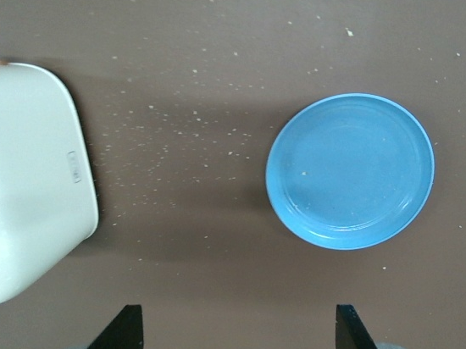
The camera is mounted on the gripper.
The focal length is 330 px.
| required lateral move for the plate located at 349,168 | right |
| forward reach from the jaw tips to the plate located at 349,168 (inches) | 9.8 |
| the plate located at 349,168 vertical misalignment, end effector frame (inches; positive means down) | -2.5 |
